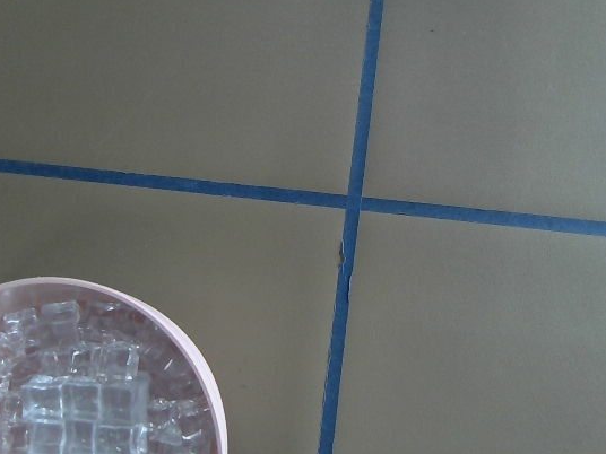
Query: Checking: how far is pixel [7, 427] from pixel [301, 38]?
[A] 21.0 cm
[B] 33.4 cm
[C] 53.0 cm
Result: [B] 33.4 cm
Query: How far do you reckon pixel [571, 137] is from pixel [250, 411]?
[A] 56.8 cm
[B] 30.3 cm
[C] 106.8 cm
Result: [B] 30.3 cm
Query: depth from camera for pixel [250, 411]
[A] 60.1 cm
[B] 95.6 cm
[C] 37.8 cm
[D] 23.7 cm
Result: [C] 37.8 cm
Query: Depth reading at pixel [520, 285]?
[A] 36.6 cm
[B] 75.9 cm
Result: [A] 36.6 cm
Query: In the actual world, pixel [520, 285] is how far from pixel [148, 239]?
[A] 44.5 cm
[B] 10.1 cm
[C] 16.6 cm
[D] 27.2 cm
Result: [D] 27.2 cm
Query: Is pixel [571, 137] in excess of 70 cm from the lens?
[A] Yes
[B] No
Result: [B] No
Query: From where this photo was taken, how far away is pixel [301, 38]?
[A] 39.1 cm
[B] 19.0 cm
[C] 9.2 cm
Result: [A] 39.1 cm
